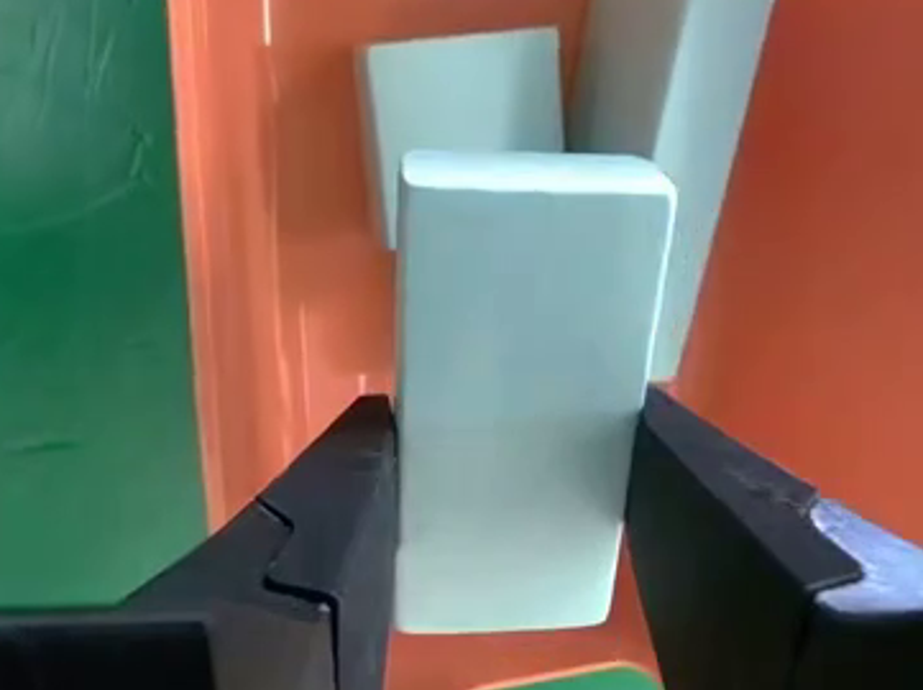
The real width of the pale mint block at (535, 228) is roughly 28 millimetres.
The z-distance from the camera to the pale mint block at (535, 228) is 88 millimetres.
